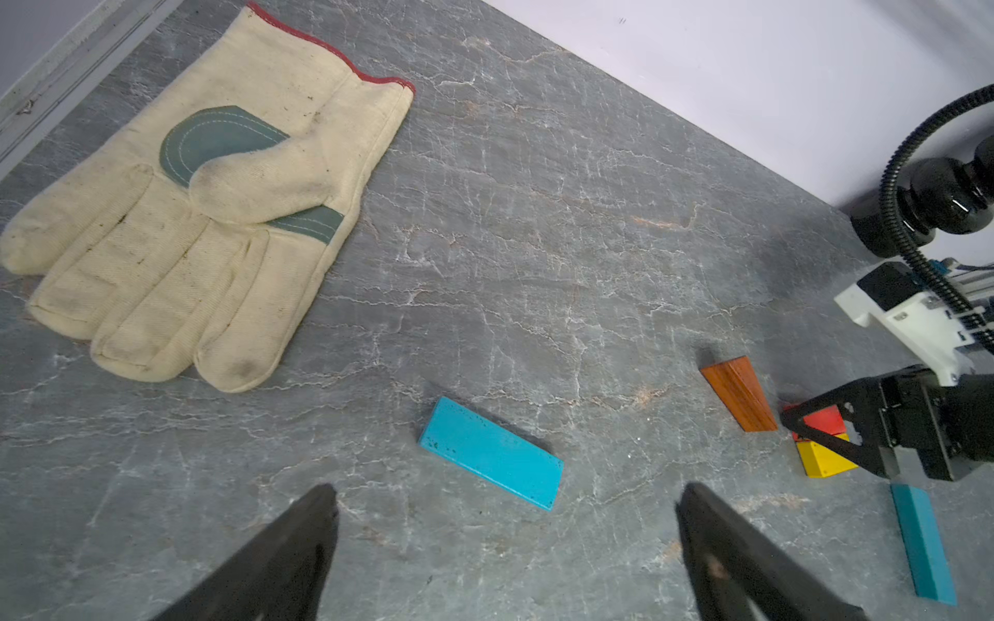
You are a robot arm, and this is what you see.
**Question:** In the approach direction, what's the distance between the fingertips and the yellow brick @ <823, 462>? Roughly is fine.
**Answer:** 16 centimetres

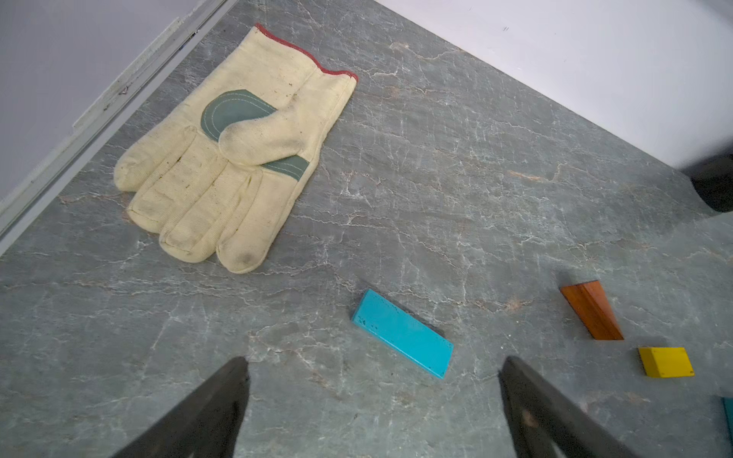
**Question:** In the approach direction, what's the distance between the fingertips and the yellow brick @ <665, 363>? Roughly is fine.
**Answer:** 13 centimetres

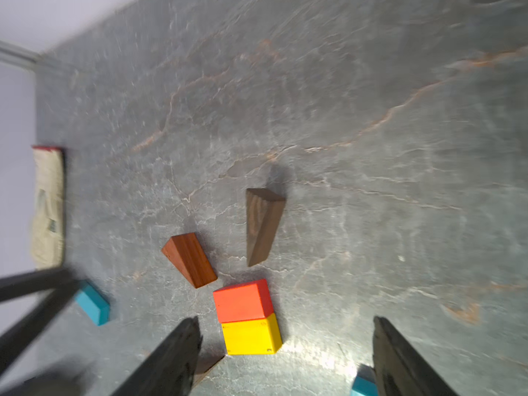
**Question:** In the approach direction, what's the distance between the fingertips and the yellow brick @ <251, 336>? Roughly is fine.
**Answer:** 8 centimetres

